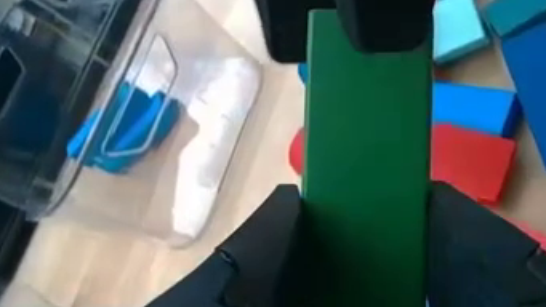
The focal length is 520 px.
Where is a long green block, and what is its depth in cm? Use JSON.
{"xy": [367, 90], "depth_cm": 9.1}
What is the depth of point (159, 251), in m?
0.36
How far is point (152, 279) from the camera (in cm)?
35.0
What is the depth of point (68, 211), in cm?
27.3
